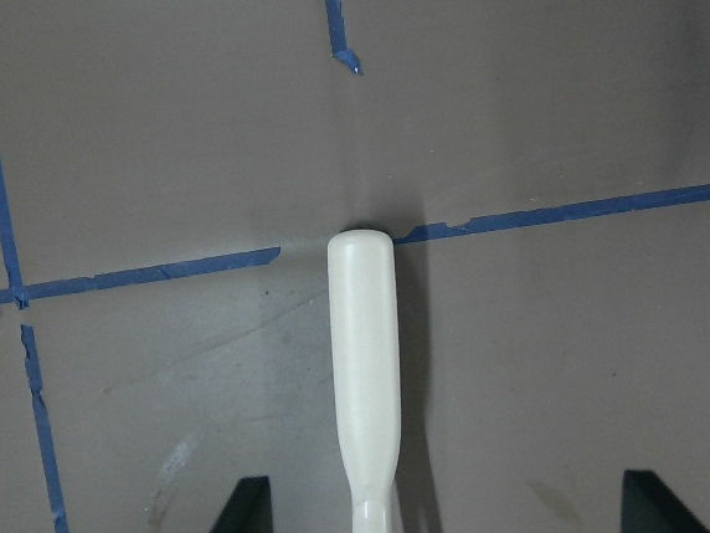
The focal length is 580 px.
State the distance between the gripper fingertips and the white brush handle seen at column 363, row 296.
18.0 centimeters
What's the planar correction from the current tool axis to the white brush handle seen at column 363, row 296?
3.3 centimeters to the left, 2.8 centimeters up
